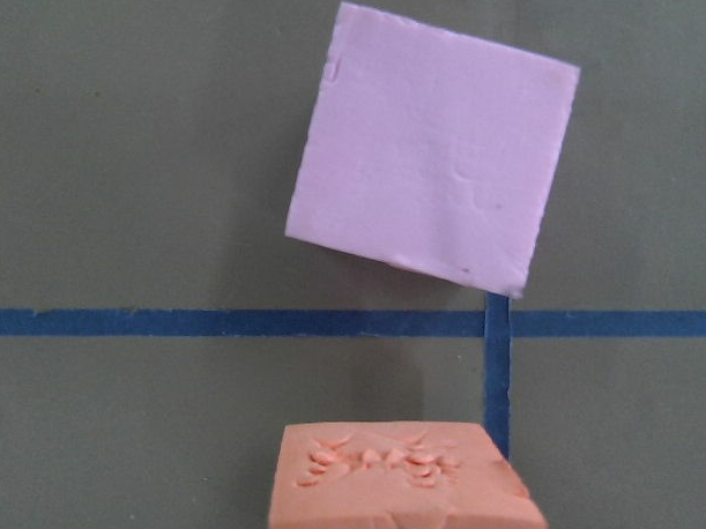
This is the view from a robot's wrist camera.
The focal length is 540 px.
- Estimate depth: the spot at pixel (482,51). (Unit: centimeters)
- 13.1 cm
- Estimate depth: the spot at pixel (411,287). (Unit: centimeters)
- 19.1 cm
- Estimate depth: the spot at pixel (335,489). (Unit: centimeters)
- 12.1 cm
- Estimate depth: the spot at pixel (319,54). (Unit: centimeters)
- 18.8 cm
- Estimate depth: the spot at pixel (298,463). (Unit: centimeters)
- 13.1 cm
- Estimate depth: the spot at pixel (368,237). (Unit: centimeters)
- 13.2 cm
